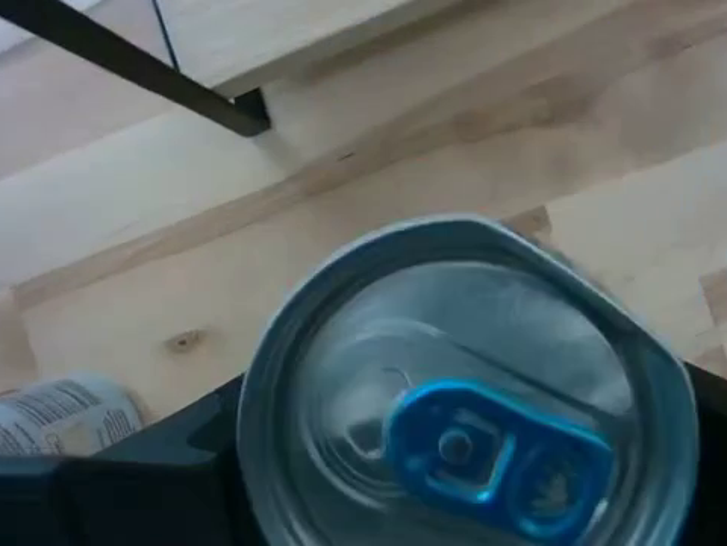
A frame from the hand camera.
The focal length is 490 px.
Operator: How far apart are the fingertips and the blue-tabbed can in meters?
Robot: 0.047
